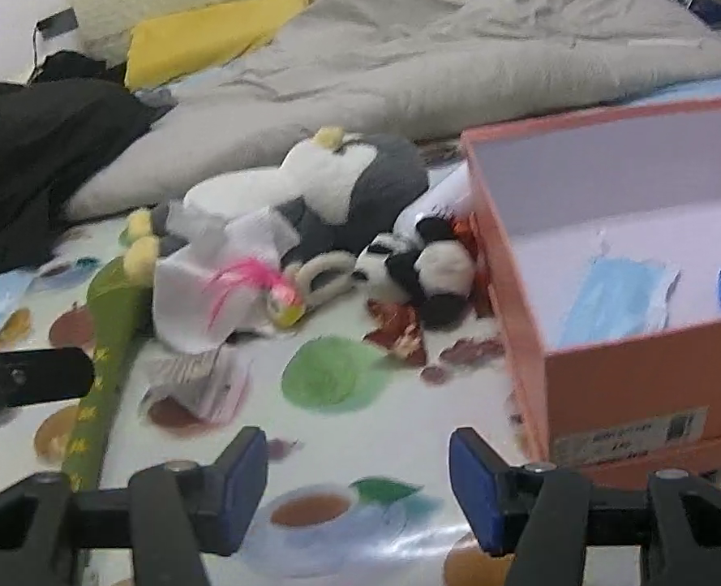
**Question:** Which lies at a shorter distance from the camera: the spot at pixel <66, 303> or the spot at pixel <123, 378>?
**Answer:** spot at pixel <123, 378>

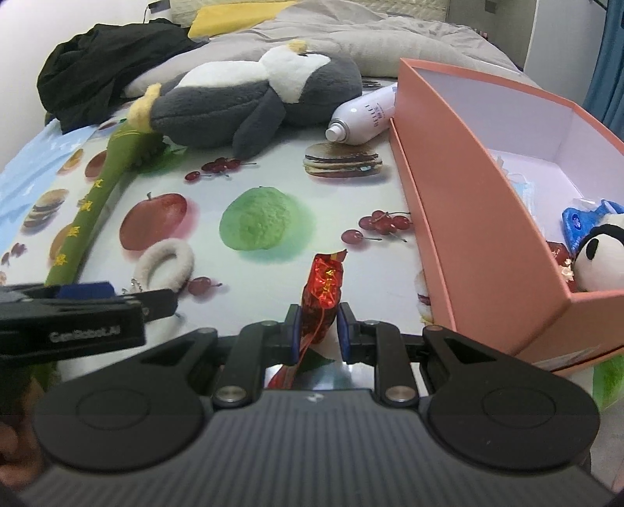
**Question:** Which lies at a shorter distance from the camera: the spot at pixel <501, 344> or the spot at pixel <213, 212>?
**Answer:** spot at pixel <501, 344>

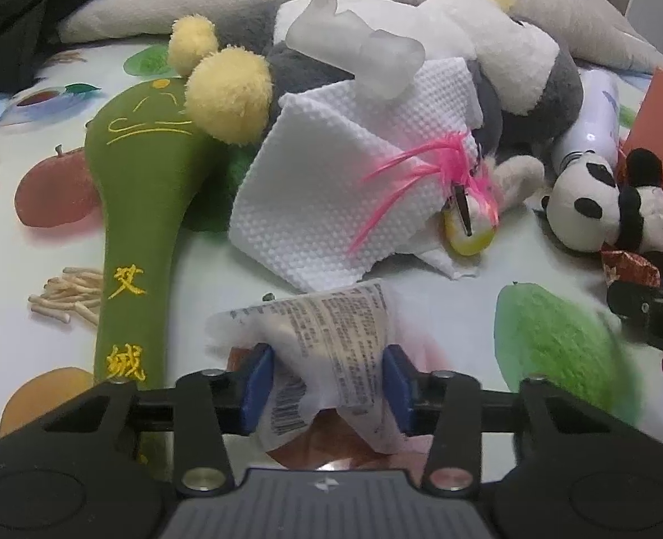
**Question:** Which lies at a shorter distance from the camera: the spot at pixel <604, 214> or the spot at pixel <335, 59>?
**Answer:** spot at pixel <335, 59>

